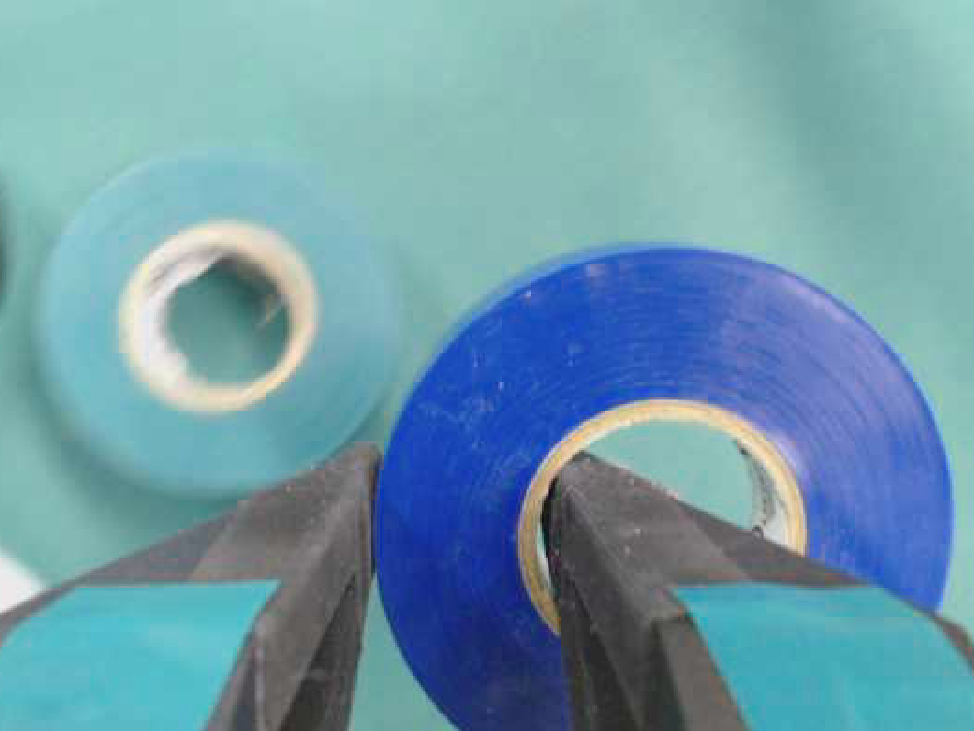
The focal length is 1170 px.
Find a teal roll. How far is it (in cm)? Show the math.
Pixel: (182, 432)
Opposite edges: (75, 217), (345, 438)
Apparent size = sqrt((345 - 75)^2 + (438 - 217)^2) = 349 px
Physical size ≈ 7.1 cm
Depth = focal length * physical size / apparent size = 1170 * 7.1 / 349 = 23.8 cm
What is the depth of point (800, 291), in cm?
12.7
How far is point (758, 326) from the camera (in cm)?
12.9
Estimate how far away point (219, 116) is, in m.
0.255
